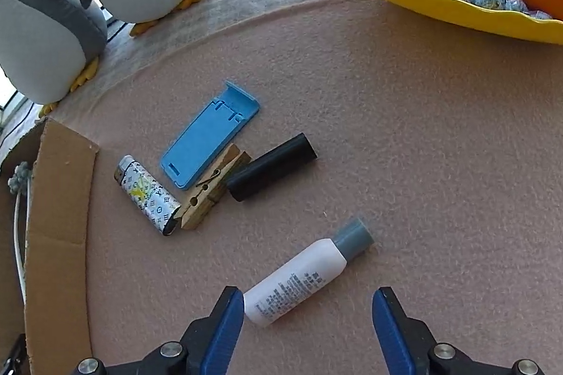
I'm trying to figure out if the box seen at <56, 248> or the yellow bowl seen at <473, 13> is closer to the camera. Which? I'd say the yellow bowl.
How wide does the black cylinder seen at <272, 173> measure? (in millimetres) Approximately 17 millimetres.
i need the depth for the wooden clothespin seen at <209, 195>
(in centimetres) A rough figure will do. Approximately 17 centimetres.
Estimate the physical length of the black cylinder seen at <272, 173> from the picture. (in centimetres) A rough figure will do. It comes to about 5 centimetres.
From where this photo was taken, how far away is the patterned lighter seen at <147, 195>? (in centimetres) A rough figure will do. 18 centimetres or so.
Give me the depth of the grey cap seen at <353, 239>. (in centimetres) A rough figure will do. It's 14 centimetres away.
